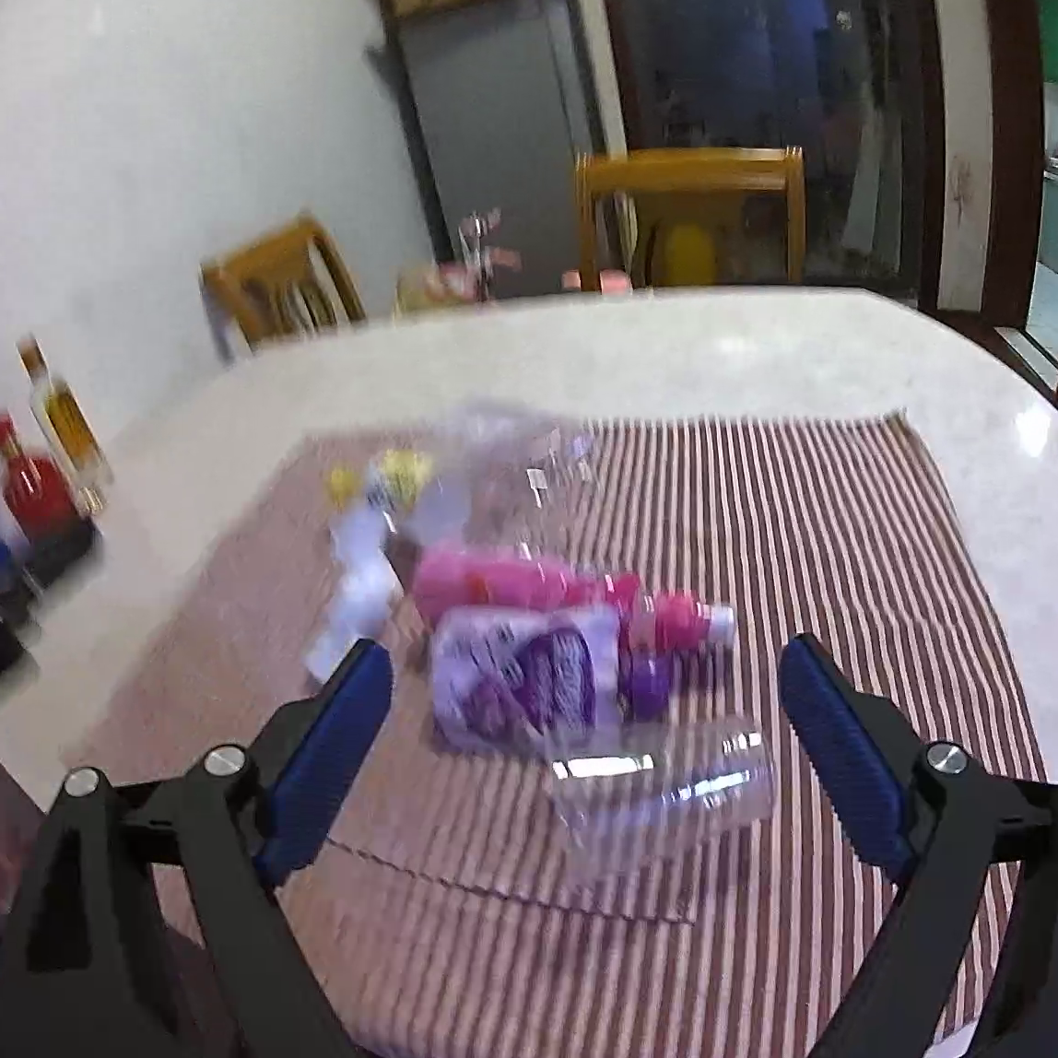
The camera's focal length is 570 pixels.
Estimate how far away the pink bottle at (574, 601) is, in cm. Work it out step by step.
Actual size ≈ 18.1 cm
Edges: (413, 580), (734, 622)
Apparent size = √((734 − 413)² + (622 − 580)²) = 324 px
Depth = focal length × actual size / apparent size = 570 × 18.1 / 324 = 31.8 cm
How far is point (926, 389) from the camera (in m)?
0.494
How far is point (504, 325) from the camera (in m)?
0.762
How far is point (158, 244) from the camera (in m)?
0.772
